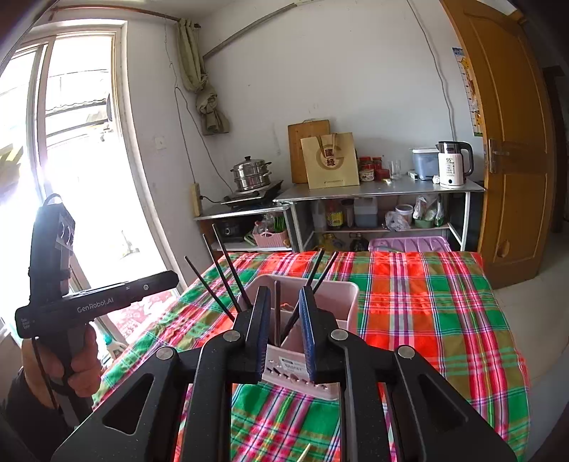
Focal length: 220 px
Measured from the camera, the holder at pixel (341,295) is 268 millimetres away.
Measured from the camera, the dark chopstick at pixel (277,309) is 266 millimetres away.
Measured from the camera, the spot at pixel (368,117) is 1234 millimetres away.
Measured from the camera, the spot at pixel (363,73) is 1098 millimetres away.
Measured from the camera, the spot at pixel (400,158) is 1264 millimetres away.
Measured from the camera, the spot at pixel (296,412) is 228 millimetres away.
